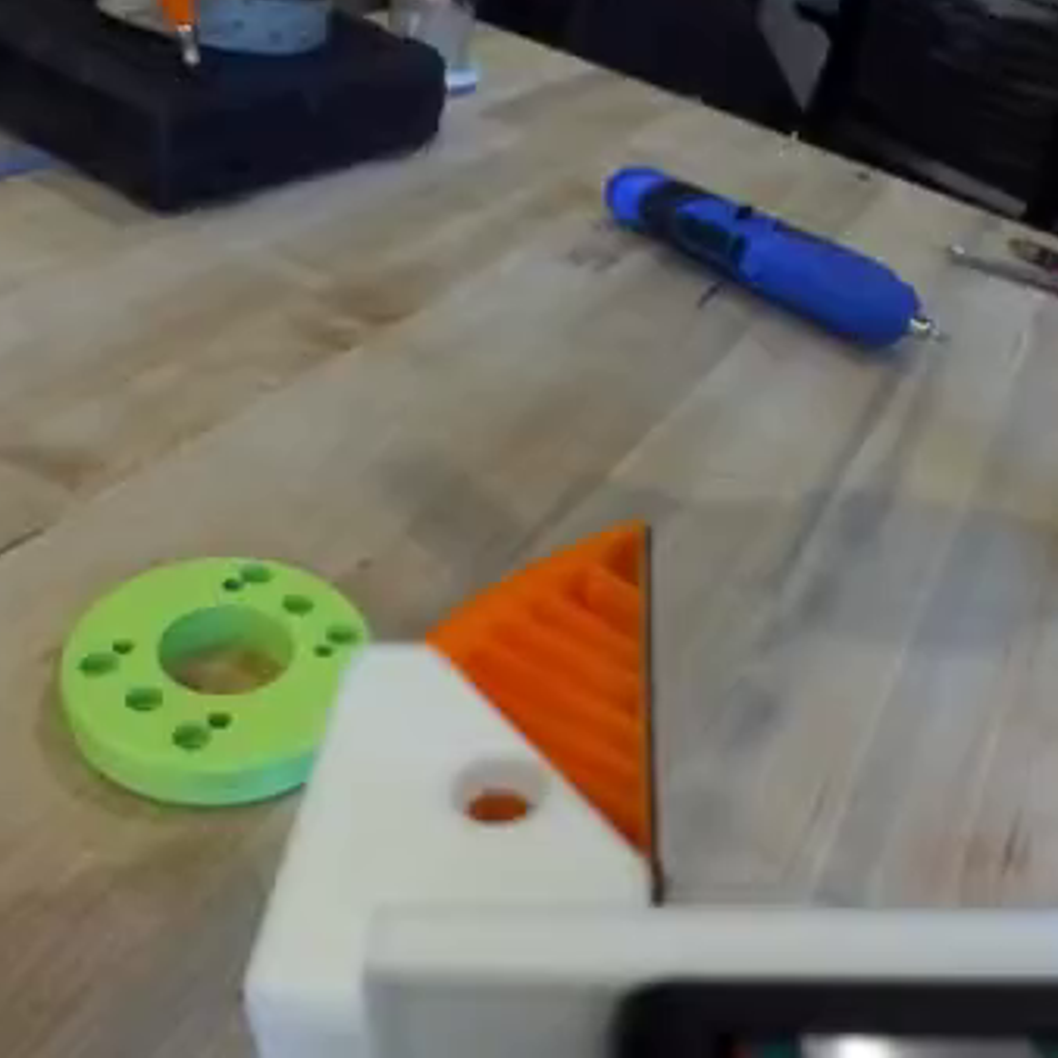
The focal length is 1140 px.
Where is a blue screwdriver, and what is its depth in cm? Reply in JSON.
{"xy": [765, 255], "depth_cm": 65.9}
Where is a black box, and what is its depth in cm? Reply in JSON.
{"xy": [201, 89], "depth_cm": 58.1}
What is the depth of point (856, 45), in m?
1.835
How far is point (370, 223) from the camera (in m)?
0.643
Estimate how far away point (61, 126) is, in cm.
59.8
